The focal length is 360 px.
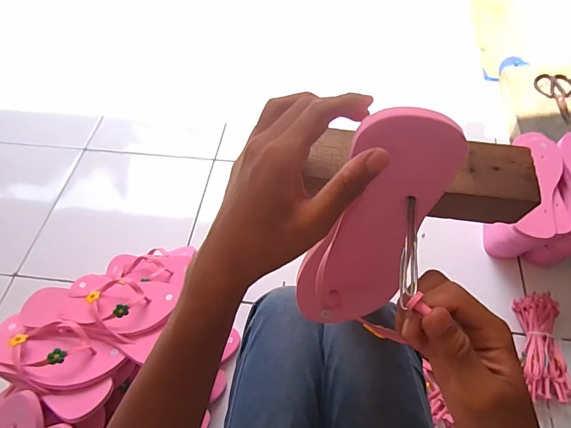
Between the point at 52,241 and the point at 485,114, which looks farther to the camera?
the point at 485,114

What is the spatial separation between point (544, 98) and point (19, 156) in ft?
5.593

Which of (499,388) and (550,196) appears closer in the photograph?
(499,388)

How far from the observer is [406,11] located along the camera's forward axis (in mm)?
1670

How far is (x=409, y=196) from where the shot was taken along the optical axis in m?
0.270

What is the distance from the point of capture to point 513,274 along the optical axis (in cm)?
80.5

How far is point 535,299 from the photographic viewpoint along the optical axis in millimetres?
717

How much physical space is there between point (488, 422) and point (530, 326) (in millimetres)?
623

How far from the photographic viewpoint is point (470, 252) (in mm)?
831

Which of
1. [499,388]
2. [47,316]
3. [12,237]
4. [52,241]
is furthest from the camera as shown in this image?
[12,237]

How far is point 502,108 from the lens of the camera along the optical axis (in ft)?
3.391

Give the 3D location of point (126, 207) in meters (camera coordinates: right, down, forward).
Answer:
(-0.519, -0.021, 1.199)

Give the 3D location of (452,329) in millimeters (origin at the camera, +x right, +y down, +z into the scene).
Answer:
(102, 70, 215)

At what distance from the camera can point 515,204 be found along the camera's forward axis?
276 millimetres

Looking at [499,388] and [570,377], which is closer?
[499,388]

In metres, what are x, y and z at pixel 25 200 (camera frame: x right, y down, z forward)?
(-0.982, -0.050, 1.397)

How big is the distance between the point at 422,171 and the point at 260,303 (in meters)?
0.345

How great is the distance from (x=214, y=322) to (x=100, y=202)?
3.389 ft

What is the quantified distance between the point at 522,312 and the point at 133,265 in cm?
78.5

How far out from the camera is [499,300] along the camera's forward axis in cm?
78.0

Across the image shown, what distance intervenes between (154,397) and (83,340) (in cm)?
36.3

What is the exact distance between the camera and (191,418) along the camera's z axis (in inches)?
11.50

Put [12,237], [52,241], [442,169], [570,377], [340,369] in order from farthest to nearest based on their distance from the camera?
[12,237], [52,241], [570,377], [340,369], [442,169]
